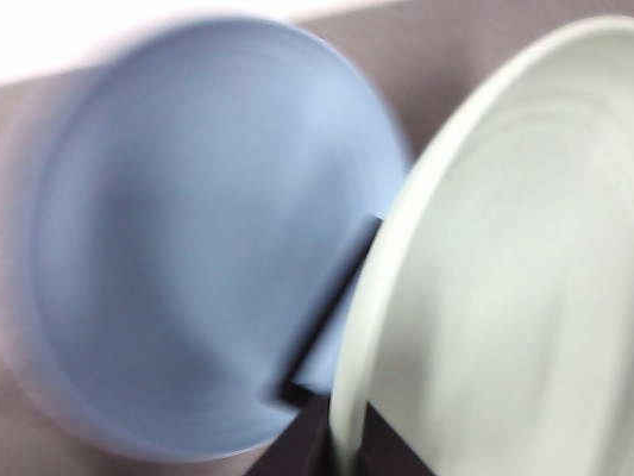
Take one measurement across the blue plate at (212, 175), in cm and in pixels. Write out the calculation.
Real size ≈ 14.9 cm
Edge pixels: (39, 161), (323, 295)
Size in pixels = √((323 - 39)² + (295 - 161)²) = 314 px
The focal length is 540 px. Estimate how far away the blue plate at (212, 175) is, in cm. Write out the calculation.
Depth = focal length × real size / size in pixels = 540 × 14.9 / 314 = 25.6 cm
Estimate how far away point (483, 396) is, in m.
0.168
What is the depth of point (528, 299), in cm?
17.4
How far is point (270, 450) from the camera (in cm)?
9.7
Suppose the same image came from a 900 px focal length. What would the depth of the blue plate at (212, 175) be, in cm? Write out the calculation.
Depth = focal length × real size / size in pixels = 900 × 14.9 / 314 = 42.7 cm
